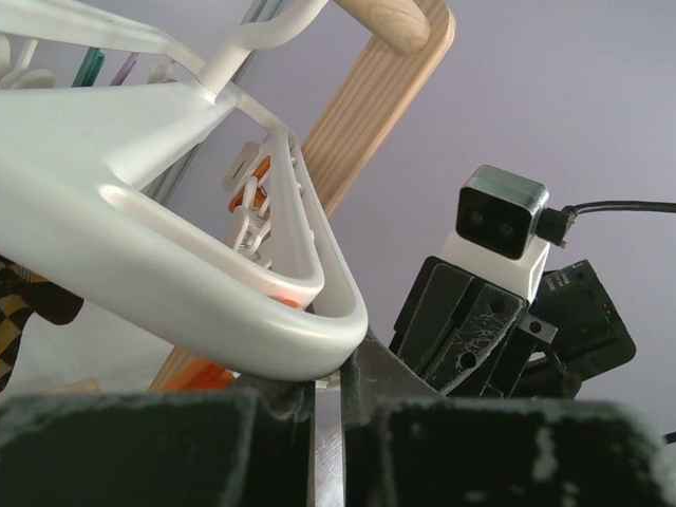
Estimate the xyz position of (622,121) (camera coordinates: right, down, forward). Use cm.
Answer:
(35.6, -16.5, 56.5)

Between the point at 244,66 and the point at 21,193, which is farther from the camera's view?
the point at 244,66

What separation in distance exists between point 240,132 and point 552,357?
0.612 m

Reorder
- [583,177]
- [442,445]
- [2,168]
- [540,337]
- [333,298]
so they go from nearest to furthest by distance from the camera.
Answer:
[442,445]
[2,168]
[333,298]
[540,337]
[583,177]

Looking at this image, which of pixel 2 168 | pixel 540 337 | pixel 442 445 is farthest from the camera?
pixel 540 337

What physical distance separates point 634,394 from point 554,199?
288 millimetres

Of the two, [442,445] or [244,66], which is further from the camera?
[244,66]

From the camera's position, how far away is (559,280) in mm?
308

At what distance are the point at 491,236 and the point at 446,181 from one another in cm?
41.9

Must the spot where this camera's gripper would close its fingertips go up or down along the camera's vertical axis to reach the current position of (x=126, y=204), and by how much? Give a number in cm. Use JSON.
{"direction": "up", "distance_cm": 2.9}

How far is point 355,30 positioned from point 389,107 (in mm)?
429

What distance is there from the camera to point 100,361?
0.626 meters

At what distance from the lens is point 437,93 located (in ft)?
2.094

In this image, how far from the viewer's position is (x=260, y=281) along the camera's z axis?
10.3 centimetres

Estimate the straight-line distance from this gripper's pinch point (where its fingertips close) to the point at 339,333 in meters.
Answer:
0.054

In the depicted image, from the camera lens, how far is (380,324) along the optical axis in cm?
72.9

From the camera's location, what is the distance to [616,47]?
55.4 centimetres

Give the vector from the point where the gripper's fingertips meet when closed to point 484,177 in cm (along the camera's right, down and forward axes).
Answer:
(8.2, -5.9, 9.8)

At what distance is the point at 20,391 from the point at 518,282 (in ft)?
1.868

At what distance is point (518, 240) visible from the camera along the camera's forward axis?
24.5cm

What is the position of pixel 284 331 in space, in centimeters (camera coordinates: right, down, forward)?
(-1.1, 1.6, 9.1)

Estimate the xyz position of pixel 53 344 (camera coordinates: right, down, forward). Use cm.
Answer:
(-38.1, 12.2, 60.1)

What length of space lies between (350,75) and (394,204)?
38.6 centimetres

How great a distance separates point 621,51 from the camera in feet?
1.813

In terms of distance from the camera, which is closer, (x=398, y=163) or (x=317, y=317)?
(x=317, y=317)

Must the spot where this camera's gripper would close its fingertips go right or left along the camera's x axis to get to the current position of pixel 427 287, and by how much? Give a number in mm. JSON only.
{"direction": "right", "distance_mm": 53}

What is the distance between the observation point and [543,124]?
1.960 feet
